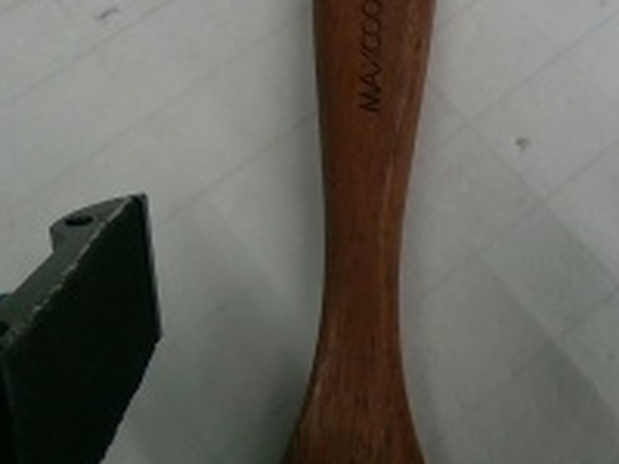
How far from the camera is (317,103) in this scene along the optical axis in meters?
0.115

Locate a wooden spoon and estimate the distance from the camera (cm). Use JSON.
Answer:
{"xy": [366, 221], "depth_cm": 9.2}

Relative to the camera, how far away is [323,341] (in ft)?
0.290

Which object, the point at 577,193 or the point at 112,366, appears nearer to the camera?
the point at 112,366

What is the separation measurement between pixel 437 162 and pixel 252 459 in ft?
0.197

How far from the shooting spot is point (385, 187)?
0.095m

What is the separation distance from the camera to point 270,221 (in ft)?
0.397

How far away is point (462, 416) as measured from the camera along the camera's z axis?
0.109m

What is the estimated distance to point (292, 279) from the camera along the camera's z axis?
4.63 inches

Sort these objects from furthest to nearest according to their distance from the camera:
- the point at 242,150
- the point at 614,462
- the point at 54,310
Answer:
the point at 242,150 → the point at 614,462 → the point at 54,310

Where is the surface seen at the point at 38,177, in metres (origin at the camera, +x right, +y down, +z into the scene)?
(-0.050, -0.010, 0.127)

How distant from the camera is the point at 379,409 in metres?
0.085

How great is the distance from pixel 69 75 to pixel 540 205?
0.093 metres

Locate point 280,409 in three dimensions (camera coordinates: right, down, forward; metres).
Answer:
(-0.005, 0.029, 0.112)

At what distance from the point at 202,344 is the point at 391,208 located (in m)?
0.043

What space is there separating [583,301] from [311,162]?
0.053 m

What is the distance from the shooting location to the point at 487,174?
0.395ft

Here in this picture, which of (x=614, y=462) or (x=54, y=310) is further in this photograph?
(x=614, y=462)
